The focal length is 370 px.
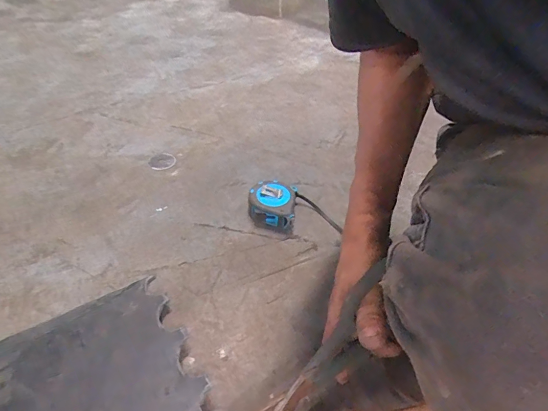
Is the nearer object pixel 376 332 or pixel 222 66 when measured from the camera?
pixel 376 332

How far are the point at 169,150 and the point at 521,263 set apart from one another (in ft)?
2.373

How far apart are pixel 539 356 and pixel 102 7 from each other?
5.474ft

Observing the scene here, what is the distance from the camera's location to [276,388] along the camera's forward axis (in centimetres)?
43.4

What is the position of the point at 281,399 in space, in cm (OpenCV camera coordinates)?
(0.7, 18.8, 35.8)

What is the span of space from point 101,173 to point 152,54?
1.901ft

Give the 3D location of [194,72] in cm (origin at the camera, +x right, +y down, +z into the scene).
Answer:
(-22.3, -37.3, 103.7)

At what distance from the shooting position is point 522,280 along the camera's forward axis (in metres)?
0.125

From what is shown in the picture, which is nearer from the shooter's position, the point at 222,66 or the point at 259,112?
the point at 259,112

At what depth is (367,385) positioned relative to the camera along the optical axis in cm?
43.5

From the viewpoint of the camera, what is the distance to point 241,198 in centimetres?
66.2

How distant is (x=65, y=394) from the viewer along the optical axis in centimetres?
38.8

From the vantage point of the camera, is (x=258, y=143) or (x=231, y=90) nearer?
(x=258, y=143)

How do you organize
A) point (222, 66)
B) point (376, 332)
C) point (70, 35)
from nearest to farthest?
point (376, 332)
point (222, 66)
point (70, 35)

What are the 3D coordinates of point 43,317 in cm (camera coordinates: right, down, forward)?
(-30.3, 14.8, 48.6)

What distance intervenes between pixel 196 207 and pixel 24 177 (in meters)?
0.340

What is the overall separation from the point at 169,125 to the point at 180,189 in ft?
0.765

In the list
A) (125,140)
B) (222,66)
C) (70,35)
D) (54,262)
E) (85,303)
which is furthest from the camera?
(70,35)

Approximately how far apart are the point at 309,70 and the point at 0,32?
108.4cm

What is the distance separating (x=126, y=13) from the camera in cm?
138.0

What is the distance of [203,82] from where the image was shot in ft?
3.244

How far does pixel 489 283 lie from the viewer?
0.133m

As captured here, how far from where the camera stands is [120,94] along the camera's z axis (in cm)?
94.3
